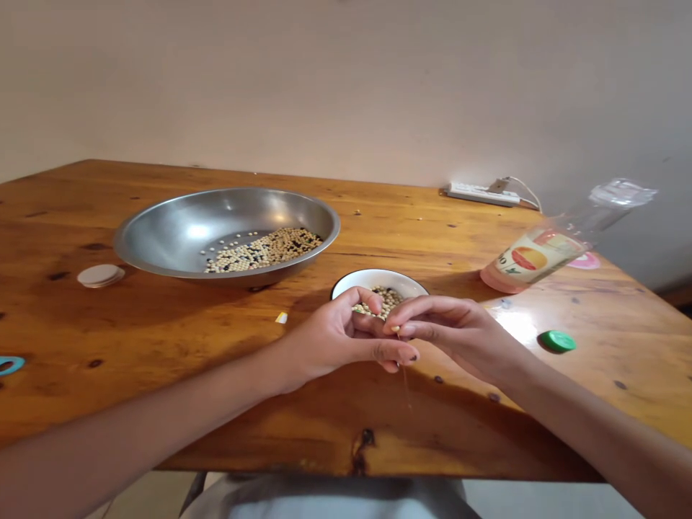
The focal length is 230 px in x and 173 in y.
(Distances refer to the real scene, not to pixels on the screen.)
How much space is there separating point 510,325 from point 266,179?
2.078ft

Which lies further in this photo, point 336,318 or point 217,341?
point 217,341

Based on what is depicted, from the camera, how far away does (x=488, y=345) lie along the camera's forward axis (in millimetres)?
160

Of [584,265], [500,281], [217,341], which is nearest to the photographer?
[217,341]

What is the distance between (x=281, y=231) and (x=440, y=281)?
0.28m

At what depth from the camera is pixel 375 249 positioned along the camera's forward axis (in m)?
0.38

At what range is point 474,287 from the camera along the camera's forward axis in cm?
33.8

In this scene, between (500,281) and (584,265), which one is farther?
(584,265)

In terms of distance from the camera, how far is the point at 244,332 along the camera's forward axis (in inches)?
9.42

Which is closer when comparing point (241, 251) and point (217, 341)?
point (217, 341)

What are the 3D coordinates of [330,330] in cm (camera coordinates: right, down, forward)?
(-1.1, 6.9, 16.3)

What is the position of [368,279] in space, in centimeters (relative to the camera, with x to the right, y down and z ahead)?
(2.8, 3.3, 28.1)

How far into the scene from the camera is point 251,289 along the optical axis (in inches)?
11.36

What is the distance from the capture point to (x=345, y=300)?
186 millimetres

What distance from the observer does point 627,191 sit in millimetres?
217

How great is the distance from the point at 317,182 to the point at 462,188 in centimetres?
37.9

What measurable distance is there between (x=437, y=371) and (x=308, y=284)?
19.4cm

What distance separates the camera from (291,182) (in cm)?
58.8

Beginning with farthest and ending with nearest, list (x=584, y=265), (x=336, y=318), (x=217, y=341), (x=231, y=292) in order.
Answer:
(x=584, y=265) → (x=231, y=292) → (x=217, y=341) → (x=336, y=318)

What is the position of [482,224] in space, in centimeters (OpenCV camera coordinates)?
(29.2, -10.0, 49.0)

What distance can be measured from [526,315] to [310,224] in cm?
34.1

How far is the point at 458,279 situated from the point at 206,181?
599 mm

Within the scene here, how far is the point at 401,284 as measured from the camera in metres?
0.29
